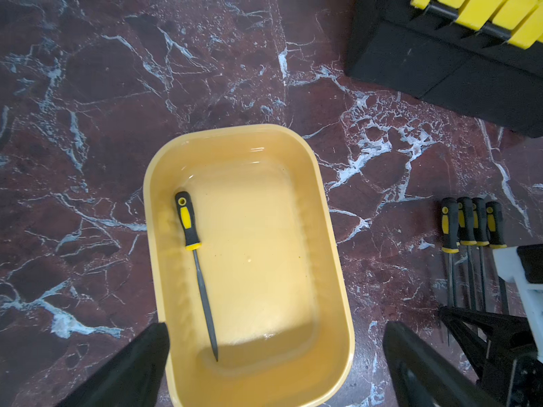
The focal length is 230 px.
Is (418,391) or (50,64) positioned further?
(50,64)

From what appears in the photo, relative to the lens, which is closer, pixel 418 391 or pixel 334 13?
pixel 418 391

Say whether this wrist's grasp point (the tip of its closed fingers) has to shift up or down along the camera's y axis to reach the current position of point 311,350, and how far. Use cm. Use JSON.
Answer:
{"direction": "down", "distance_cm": 10.0}

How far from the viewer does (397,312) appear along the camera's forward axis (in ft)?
0.947

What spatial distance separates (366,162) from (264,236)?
0.170 meters

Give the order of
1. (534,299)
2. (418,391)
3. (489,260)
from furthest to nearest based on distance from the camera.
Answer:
(489,260) → (534,299) → (418,391)

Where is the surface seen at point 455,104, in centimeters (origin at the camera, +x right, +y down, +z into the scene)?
(26.9, -13.5, 32.6)

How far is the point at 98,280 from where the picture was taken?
245 millimetres

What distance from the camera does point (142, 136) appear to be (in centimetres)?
27.2

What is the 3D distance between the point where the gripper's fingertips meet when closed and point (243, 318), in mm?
179

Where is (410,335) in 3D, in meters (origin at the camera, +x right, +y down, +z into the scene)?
(0.050, 0.044, 0.081)

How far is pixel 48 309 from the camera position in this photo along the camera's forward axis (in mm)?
235

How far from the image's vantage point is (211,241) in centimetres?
26.3

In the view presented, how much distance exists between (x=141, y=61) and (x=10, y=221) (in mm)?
217

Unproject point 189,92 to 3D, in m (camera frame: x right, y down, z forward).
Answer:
(-0.102, -0.130, 0.287)

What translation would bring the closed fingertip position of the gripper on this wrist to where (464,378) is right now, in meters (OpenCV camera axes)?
(0.053, -0.004, -0.032)

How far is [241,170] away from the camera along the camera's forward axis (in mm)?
278

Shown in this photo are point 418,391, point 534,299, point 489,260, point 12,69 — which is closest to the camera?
point 418,391

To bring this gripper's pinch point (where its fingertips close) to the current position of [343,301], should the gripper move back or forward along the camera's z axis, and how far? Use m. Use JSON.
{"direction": "forward", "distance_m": 0.116}

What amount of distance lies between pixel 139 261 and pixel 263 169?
0.557ft

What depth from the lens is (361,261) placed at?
0.954ft

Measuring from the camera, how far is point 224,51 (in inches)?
11.88

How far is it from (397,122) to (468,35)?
0.123m

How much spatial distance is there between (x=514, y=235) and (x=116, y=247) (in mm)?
536

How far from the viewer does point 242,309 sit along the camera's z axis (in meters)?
0.258

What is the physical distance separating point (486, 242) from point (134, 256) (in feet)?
1.458

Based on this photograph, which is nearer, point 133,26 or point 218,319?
point 218,319
